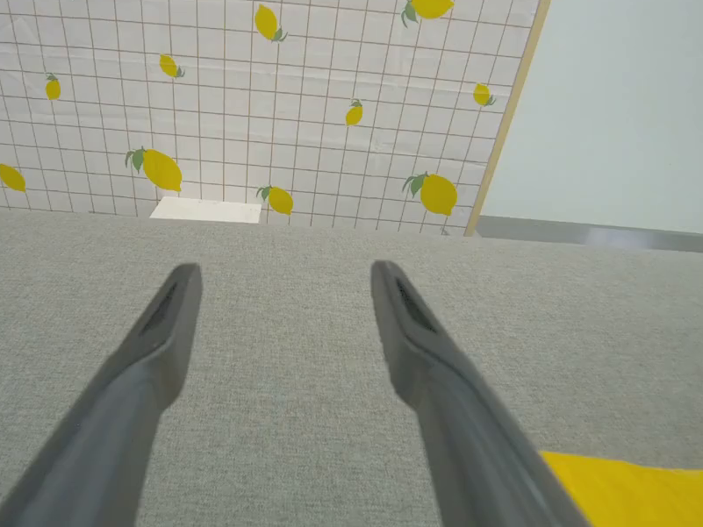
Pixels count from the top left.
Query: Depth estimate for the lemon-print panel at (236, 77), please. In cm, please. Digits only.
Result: 76.2
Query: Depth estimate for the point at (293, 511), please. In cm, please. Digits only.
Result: 18.6
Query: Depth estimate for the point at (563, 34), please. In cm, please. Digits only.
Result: 94.0
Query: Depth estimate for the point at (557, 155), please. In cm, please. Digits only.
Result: 109.9
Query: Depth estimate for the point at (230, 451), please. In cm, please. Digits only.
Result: 20.1
